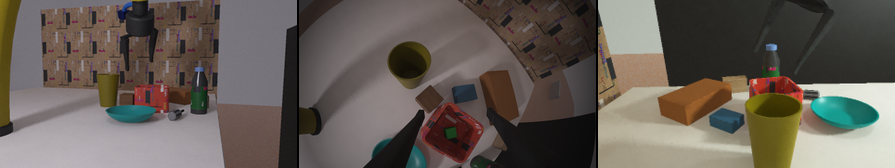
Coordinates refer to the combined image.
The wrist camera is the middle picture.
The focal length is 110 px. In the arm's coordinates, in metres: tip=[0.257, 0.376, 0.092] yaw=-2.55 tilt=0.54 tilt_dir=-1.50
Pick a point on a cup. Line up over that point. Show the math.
Cup: at (409, 63)
Spot straight below the gripper: (437, 114)
Offset right in the picture ≈ -0.079 m
Offset up in the picture ≈ 0.121 m
Picture right, in the arm's axes = (cos(yaw), sin(yaw)) = (cos(-2.55), sin(-2.55)) = (-0.830, -0.558)
Picture up, in the arm's axes = (-sin(yaw), cos(yaw)) = (0.558, -0.830)
Move = offset right · picture right + offset up · picture up = -0.079 · (-0.830, -0.558) + 0.121 · (0.558, -0.830) = (0.133, -0.056) m
New position = tip + move = (0.257, 0.376) + (0.133, -0.056) = (0.390, 0.320) m
Length of the move = √(0.133² + (-0.056)²) = 0.144 m
Lined up before the move (within 0.02 m)? 0.144 ≥ 0.02, so no
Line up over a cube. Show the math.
Cube: at (429, 99)
Spot straight below the gripper: (437, 114)
Offset right in the picture ≈ -0.027 m
Offset up in the picture ≈ 0.034 m
Picture right, in the arm's axes = (cos(yaw), sin(yaw)) = (cos(-2.55), sin(-2.55)) = (-0.830, -0.558)
Picture up, in the arm's axes = (-sin(yaw), cos(yaw)) = (0.558, -0.830)
Move = offset right · picture right + offset up · picture up = -0.027 · (-0.830, -0.558) + 0.034 · (0.558, -0.830) = (0.041, -0.013) m
New position = tip + move = (0.257, 0.376) + (0.041, -0.013) = (0.298, 0.363) m
Length of the move = √(0.041² + (-0.013)²) = 0.043 m
Lined up before the move (within 0.02 m)? 0.043 ≥ 0.02, so no
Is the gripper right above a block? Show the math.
Block: at (464, 93)
Spot straight below the gripper: (437, 114)
Offset right in the picture ≈ 0.069 m
Offset up in the picture ≈ 0.055 m
Picture right, in the arm's axes = (cos(yaw), sin(yaw)) = (cos(-2.55), sin(-2.55)) = (-0.830, -0.558)
Picture up, in the arm's axes = (-sin(yaw), cos(yaw)) = (0.558, -0.830)
Move = offset right · picture right + offset up · picture up = 0.069 · (-0.830, -0.558) + 0.055 · (0.558, -0.830) = (-0.027, -0.084) m
New position = tip + move = (0.257, 0.376) + (-0.027, -0.084) = (0.230, 0.292) m
Length of the move = √((-0.027)² + (-0.084)²) = 0.088 m
Lined up (within 0.02 m)? 0.088 ≥ 0.02, so no
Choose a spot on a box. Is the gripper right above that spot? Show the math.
Box: at (499, 93)
Spot straight below the gripper: (437, 114)
Offset right in the picture ≈ 0.176 m
Offset up in the picture ≈ 0.052 m
Picture right, in the arm's axes = (cos(yaw), sin(yaw)) = (cos(-2.55), sin(-2.55)) = (-0.830, -0.558)
Picture up, in the arm's axes = (-sin(yaw), cos(yaw)) = (0.558, -0.830)
Move = offset right · picture right + offset up · picture up = 0.176 · (-0.830, -0.558) + 0.052 · (0.558, -0.830) = (-0.117, -0.141) m
New position = tip + move = (0.257, 0.376) + (-0.117, -0.141) = (0.140, 0.235) m
Length of the move = √((-0.117)² + (-0.141)²) = 0.183 m
Lined up (within 0.02 m)? 0.183 ≥ 0.02, so no
